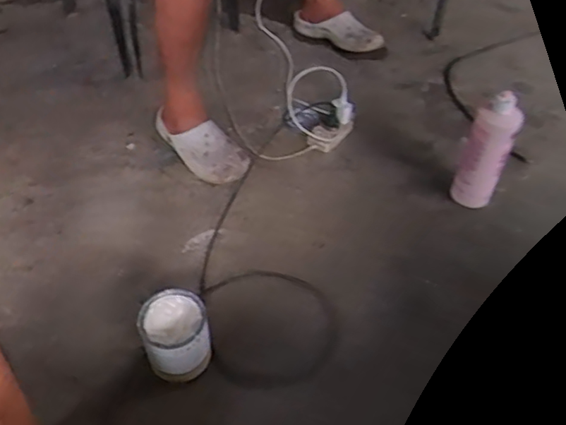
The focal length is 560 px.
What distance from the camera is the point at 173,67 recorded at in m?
1.091

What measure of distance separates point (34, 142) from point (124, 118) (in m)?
0.204

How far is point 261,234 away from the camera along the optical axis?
1097 mm

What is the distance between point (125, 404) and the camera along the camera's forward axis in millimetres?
855

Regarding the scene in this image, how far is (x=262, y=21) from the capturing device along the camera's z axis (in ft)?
5.325

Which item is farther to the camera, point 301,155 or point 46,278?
point 301,155

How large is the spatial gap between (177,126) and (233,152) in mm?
142

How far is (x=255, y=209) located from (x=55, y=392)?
0.494 m

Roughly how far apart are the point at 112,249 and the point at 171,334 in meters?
0.261

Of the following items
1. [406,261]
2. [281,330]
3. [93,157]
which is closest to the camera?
[281,330]

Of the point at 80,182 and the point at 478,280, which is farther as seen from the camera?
the point at 80,182

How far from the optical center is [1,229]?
1073 millimetres

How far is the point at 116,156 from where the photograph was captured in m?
1.219

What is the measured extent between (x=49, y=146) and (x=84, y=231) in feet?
0.824

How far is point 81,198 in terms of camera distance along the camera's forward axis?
3.707 ft

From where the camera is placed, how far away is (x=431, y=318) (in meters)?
0.971

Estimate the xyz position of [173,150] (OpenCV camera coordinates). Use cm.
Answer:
(-23.8, -13.6, 121.4)

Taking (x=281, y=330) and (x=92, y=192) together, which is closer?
(x=281, y=330)

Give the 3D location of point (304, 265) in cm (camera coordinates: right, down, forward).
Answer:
(4.0, 9.9, 104.4)

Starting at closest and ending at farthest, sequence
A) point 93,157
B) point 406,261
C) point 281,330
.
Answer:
point 281,330
point 406,261
point 93,157

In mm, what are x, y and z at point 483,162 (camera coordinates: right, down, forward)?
(387, -96, 1074)

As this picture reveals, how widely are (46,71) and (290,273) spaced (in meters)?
0.930

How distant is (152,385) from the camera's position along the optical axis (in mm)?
881
